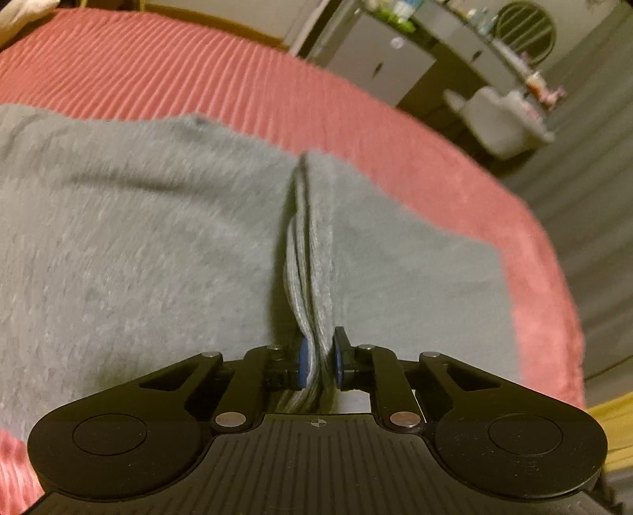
1. Where along the depth axis is the spot at (419, 69), counting from the camera?
[1] 48.0 inches
[2] 96.8 inches
[3] 195.2 inches
[4] 393.7 inches
1
2. How far away does the spot at (402, 155) sit from the point where this was shot?
[1] 11.9 inches
[2] 16.7 inches
[3] 6.1 inches
[4] 8.5 inches
2
3. Of the two, the spot at (269, 24) and the spot at (181, 314), which one is farther back?
[1] the spot at (269, 24)
[2] the spot at (181, 314)
1
4. Any idea how far the spot at (419, 69) is from the spot at (181, 314)?
[1] 63.1 inches
[2] 31.0 inches
1
5. Please tell me the depth of the spot at (372, 50) as seen from the camera.
[1] 45.5 inches
[2] 69.3 inches
1
6. Seen from the camera, which is farther off, the spot at (170, 270) or the spot at (190, 54)?
[1] the spot at (190, 54)
[2] the spot at (170, 270)
1
